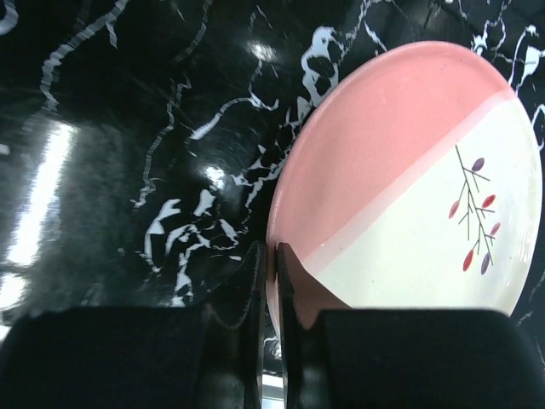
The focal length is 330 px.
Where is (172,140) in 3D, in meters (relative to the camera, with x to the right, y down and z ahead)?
(-0.053, -0.035, 0.169)

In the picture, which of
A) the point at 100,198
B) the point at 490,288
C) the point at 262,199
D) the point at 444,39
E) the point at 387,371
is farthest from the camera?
the point at 490,288

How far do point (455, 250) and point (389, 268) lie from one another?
0.05 metres

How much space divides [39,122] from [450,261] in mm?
237

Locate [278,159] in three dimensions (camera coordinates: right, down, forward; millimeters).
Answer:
(1, -27, 187)

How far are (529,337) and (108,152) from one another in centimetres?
17.2

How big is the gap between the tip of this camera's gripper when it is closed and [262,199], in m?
0.04

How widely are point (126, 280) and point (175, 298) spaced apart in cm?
2.7

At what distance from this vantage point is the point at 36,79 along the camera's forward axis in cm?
14.9

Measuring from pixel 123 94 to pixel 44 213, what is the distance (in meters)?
0.07

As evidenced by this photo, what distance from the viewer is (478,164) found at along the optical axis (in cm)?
20.5

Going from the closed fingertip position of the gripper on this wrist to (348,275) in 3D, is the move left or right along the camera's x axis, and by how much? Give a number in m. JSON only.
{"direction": "right", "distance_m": 0.040}

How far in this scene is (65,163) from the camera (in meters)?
0.16

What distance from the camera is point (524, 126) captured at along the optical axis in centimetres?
21.2

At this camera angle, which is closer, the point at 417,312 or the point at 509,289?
the point at 417,312

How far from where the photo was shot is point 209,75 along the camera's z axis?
170 millimetres

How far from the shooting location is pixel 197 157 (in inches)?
6.84

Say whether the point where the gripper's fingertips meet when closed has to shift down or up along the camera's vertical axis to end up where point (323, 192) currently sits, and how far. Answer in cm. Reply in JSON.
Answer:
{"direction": "up", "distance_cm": 2.7}

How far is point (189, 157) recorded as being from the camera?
0.17m

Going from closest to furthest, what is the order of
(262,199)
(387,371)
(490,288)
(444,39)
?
(387,371), (262,199), (444,39), (490,288)

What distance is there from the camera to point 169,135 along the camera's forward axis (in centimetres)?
16.9

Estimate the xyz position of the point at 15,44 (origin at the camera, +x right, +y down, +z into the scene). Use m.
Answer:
(-0.115, -0.072, 0.145)

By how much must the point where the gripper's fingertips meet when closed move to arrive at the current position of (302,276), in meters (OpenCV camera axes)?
(0.010, 0.002, -0.047)

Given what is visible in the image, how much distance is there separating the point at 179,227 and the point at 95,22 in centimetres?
10.4

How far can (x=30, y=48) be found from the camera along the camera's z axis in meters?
0.15

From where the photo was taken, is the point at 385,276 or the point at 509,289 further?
the point at 509,289
